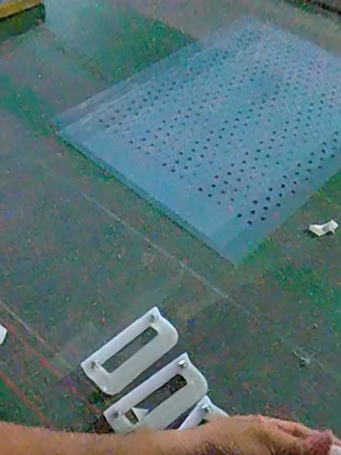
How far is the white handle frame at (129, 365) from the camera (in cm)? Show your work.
Edge pixels: (93, 382), (169, 321)
Real size ≈ 12.7 cm
Size in pixels = sqrt((169 - 93)^2 + (382 - 321)^2) = 97 px
Focal length ≈ 480 px
Distance from the camera = focal length * real size / size in pixels = 480 * 12.7 / 97 = 62.8 cm
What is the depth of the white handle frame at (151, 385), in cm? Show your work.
Edge pixels: (115, 432), (199, 370)
Real size ≈ 12.7 cm
Size in pixels = sqrt((199 - 115)^2 + (432 - 370)^2) = 104 px
Distance from the camera = focal length * real size / size in pixels = 480 * 12.7 / 104 = 58.6 cm
